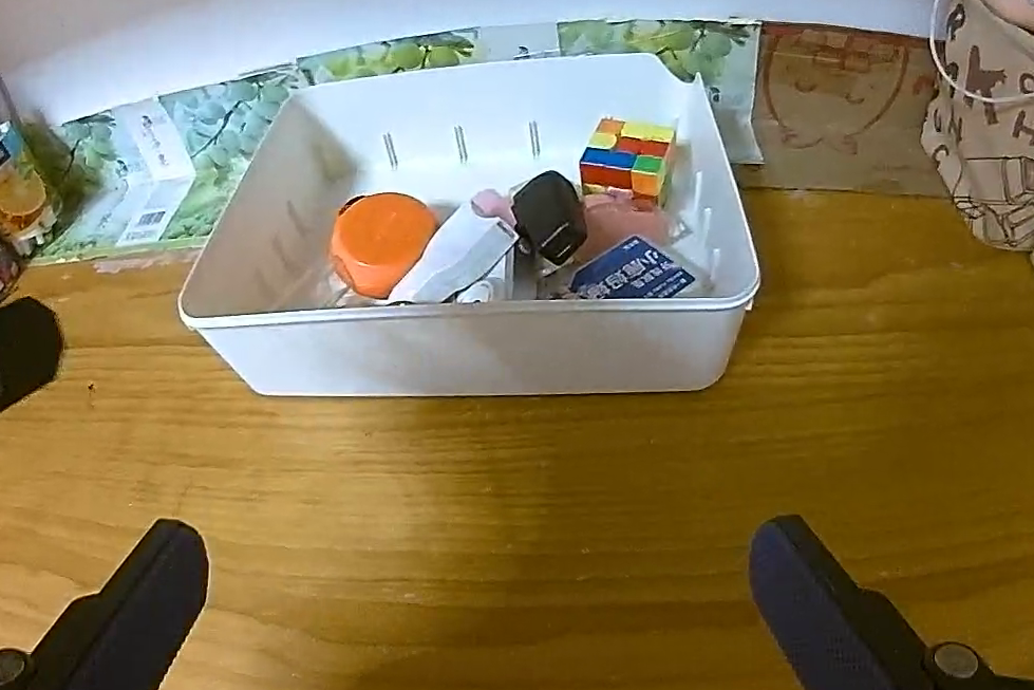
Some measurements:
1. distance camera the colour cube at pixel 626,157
Looks like 409 mm.
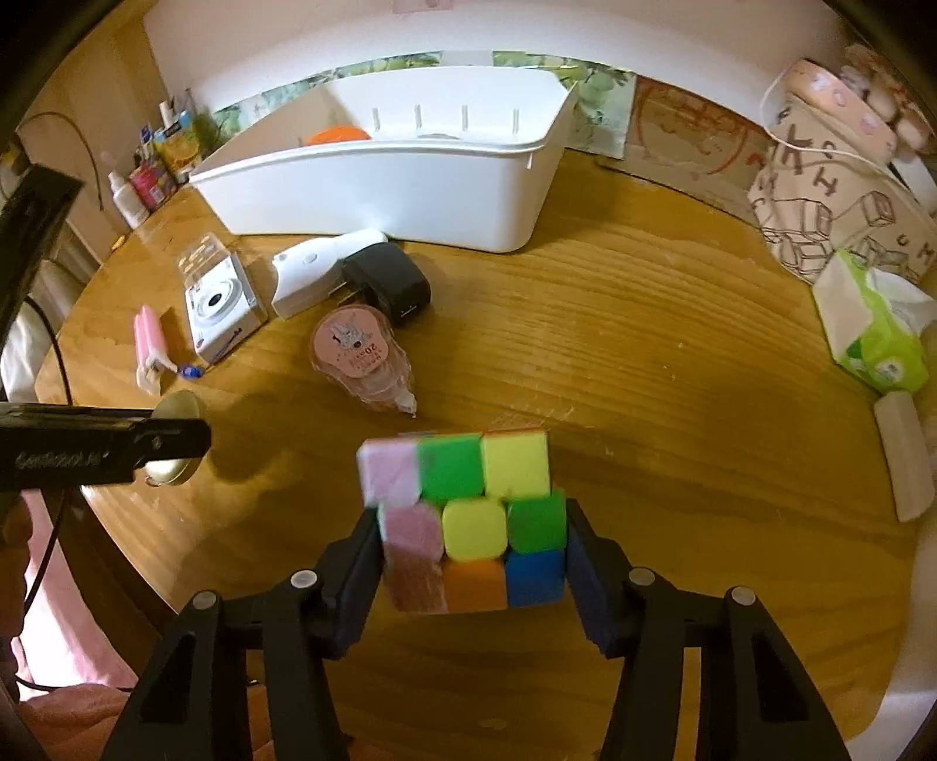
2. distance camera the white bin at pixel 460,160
Looks like 158 mm.
